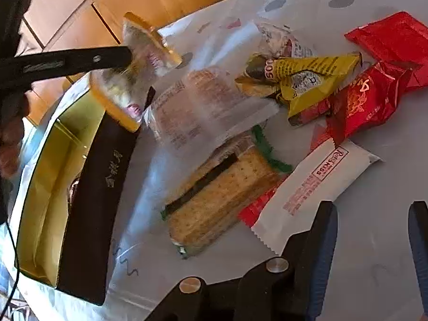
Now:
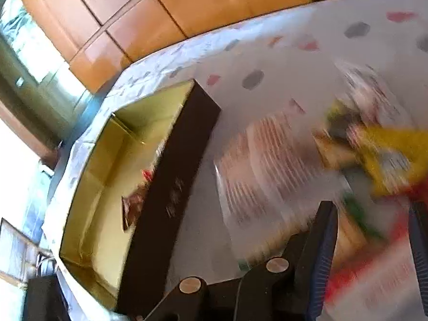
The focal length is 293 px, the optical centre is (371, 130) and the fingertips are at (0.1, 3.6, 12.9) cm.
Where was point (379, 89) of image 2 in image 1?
[292, 36]
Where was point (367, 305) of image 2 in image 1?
[289, 212]
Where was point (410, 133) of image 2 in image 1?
[320, 59]
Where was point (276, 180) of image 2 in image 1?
[209, 108]
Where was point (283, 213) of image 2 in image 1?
[217, 135]
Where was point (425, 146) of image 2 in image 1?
[335, 66]
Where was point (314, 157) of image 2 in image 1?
[238, 94]
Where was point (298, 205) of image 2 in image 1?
[229, 129]
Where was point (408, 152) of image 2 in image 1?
[319, 72]
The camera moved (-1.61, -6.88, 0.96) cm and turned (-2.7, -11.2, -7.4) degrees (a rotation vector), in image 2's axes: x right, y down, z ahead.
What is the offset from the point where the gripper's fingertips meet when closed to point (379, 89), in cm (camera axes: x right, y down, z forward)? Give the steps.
In image 1: (292, 36)
Lens distortion: too large to triangulate
Depth by eye ≈ 25.2 cm
Right of the camera = (x - centre x) * depth / focal length = (379 - 371) * 25.2 / 293 = 0.7 cm
Down from the camera = (y - centre y) * depth / focal length = (89 - 130) * 25.2 / 293 = -3.5 cm
Offset = (right, down, depth) - fingertips = (0.7, -3.5, 25.2) - (0.1, 3.6, 12.9) = (0.6, -7.1, 12.3) cm
Would the fingertips close on that exact spot? no
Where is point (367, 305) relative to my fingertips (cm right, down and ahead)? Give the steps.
In image 1: (289, 212)
Lens distortion: too large to triangulate
Depth by eye ≈ 15.3 cm
Right of the camera ≈ -0.2 cm
Down from the camera ≈ 10.4 cm
Offset = (right, down, depth) - fingertips = (-0.2, 10.4, 15.3) - (0.1, 3.6, 12.9) = (-0.3, 6.8, 2.4) cm
Would the fingertips close on that exact spot? no
